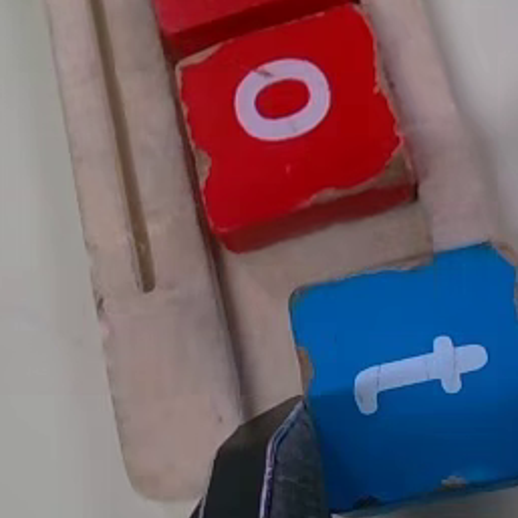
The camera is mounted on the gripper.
What's the range from the camera to the red tile at (291, 115) in cm? Answer in a sentence. That's 11 centimeters.
Not the length, the width: how wide is the red tile at (291, 115) in cm? Answer in a sentence. It measures about 3 centimeters.
